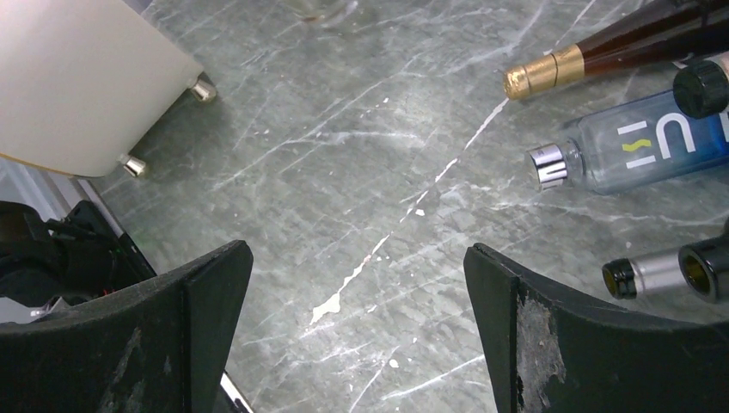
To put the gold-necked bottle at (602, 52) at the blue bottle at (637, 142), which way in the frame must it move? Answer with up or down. down
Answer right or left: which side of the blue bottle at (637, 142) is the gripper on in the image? left
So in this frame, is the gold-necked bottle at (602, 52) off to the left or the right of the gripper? right
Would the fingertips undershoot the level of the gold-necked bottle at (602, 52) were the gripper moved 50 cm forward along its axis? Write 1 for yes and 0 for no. 0
